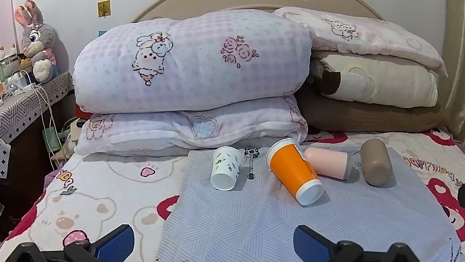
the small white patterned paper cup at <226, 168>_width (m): 0.059
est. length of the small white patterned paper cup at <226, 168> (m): 0.099
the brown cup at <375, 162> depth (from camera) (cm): 46.6
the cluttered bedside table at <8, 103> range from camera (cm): 84.7
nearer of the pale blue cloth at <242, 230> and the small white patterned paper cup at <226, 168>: pale blue cloth
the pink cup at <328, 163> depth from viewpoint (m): 0.506
